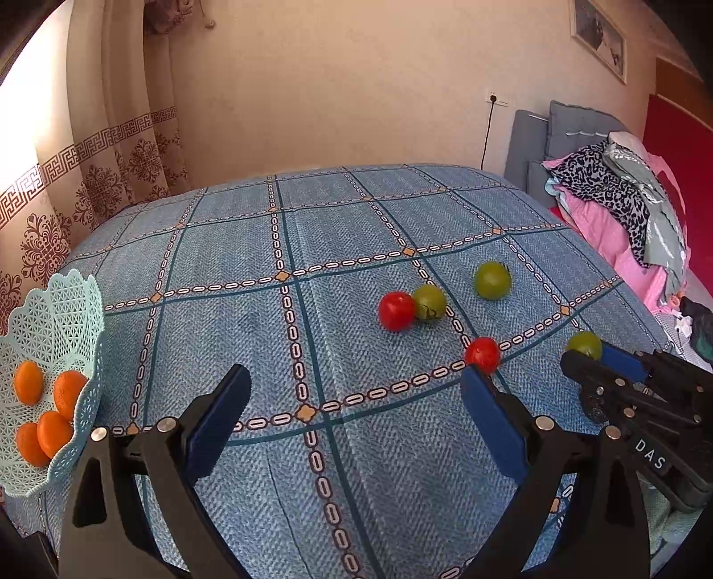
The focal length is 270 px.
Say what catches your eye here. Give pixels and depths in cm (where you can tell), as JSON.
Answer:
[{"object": "green tomato", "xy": [585, 344], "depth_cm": 12.8}, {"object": "mint lattice basket", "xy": [67, 321]}, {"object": "curtain", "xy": [103, 178]}]

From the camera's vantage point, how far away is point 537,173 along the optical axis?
45.50 inches

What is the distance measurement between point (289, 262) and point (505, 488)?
25.5cm

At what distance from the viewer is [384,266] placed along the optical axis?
25.9 cm

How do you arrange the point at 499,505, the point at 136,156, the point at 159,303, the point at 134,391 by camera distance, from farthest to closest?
1. the point at 136,156
2. the point at 159,303
3. the point at 134,391
4. the point at 499,505

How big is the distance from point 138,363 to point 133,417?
0.158 ft

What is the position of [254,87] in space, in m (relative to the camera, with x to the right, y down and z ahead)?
(-0.395, -0.822, 0.818)

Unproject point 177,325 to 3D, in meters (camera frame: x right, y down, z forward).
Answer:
(-0.145, 0.027, 0.192)

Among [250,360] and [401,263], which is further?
[401,263]

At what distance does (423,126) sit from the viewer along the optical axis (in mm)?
1113

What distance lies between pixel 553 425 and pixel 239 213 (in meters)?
0.368

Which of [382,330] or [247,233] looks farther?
[247,233]

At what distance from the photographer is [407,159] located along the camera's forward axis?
48.00 inches

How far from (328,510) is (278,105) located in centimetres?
122.2

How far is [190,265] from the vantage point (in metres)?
0.243

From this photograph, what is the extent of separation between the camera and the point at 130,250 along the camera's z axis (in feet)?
0.853

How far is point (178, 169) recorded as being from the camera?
2.888 ft

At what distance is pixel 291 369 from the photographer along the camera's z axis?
179 millimetres
